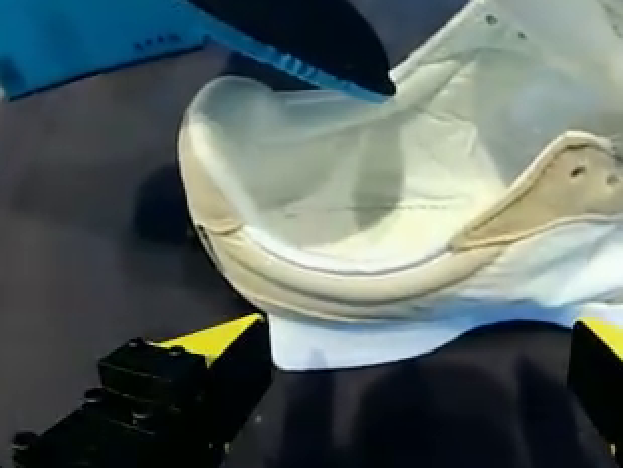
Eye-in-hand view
- the spot at pixel (531,442) depth estimate: 15 centimetres
- d_depth(the spot at pixel (445,61), the spot at pixel (300,1)): 2 centimetres
- the spot at pixel (320,338) z-depth: 18 centimetres
- depth at the spot at pixel (376,195): 18 centimetres
- lens-to-spot at pixel (567,294) distance: 13 centimetres
- estimated depth of the spot at pixel (314,286): 12 centimetres
